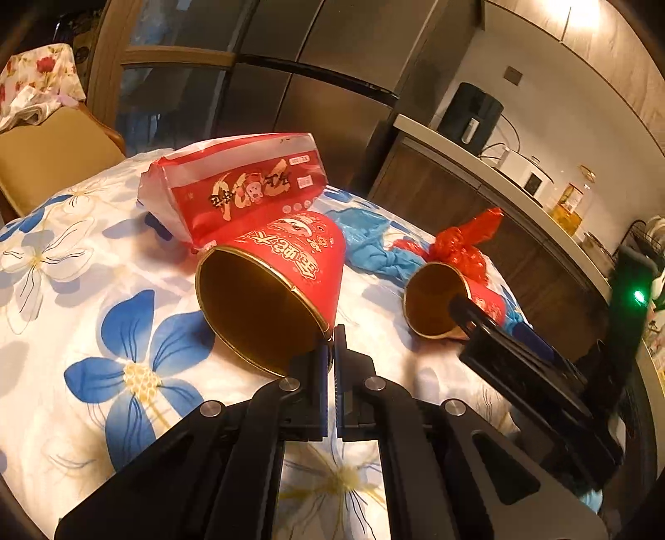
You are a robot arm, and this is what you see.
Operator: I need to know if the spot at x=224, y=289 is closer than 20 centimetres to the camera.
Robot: Yep
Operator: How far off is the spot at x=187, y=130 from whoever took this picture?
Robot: ~89.6 centimetres
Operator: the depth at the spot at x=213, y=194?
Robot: ~16.4 centimetres
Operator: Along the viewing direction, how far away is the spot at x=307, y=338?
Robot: ~14.2 centimetres
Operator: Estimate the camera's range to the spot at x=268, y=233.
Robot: ~11.2 centimetres
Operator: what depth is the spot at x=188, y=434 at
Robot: ~5.2 centimetres
